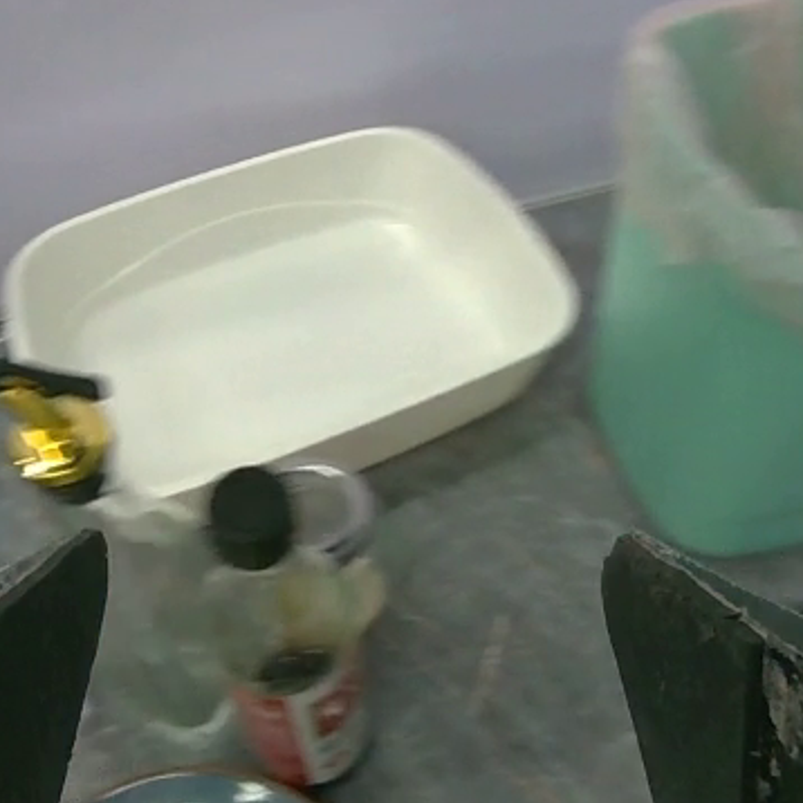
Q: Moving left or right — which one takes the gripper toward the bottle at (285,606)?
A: left
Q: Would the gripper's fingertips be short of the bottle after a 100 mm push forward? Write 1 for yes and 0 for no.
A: 0
